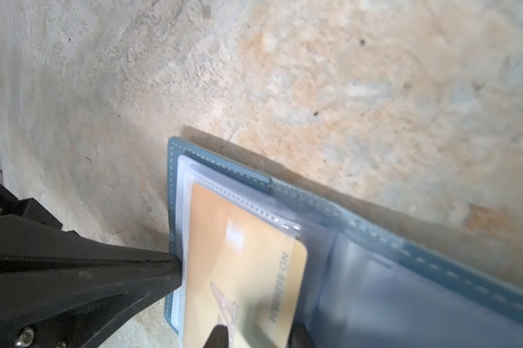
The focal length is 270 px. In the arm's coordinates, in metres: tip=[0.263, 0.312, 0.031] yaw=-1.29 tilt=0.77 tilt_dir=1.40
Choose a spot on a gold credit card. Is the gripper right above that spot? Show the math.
Gold credit card: at (236, 260)
Where the gripper would land: (254, 338)
Error right in the image ≈ -0.008 m
Error up in the image ≈ 0.024 m
Image right, in the arm's axes = (cos(yaw), sin(yaw)) = (cos(-1.29), sin(-1.29)) = (0.277, -0.961)
Image up, in the arm's axes = (-sin(yaw), cos(yaw)) = (0.961, 0.277)
Move = error right × image right + error up × image up = -0.008 × (0.277, -0.961) + 0.024 × (0.961, 0.277) = (0.021, 0.014) m
Goal = tip + move = (0.263, 0.312) + (0.021, 0.014) = (0.284, 0.326) m
Distance to move = √(0.021² + 0.014²) = 0.025 m
Lined up (within 0.02 m)? 0.025 ≥ 0.02, so no
